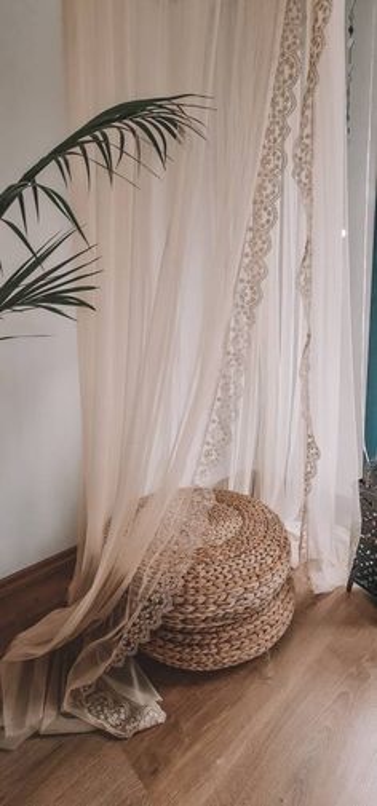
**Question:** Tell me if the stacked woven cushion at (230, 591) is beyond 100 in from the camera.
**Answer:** No.

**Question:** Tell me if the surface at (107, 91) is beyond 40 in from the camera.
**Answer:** Yes.

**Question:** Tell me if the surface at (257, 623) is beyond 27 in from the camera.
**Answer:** Yes.

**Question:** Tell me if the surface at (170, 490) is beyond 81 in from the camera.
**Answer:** No.

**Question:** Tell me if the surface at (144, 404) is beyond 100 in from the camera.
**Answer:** No.

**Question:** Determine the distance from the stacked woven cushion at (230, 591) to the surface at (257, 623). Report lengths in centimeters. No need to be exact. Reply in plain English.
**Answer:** Taking depth into account, the stacked woven cushion at (230, 591) and the surface at (257, 623) are 21 cm apart.

